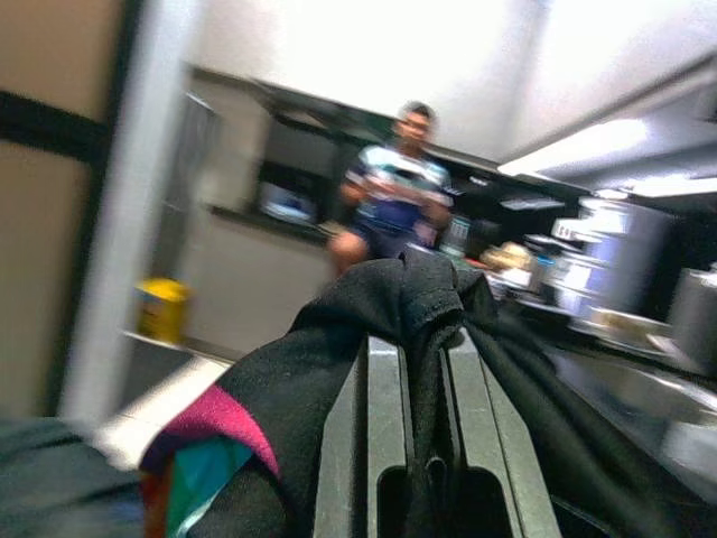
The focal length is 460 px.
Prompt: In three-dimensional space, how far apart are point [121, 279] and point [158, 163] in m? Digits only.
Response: 0.307

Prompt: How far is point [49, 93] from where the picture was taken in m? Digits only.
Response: 0.854

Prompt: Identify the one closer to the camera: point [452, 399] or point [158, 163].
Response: point [452, 399]

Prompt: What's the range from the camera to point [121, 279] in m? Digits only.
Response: 1.127

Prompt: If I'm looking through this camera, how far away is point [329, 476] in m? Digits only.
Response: 0.069

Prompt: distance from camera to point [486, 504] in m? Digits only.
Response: 0.069

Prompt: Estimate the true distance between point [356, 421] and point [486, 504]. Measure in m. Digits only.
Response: 0.023

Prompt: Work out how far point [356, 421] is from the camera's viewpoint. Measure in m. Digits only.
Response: 0.076

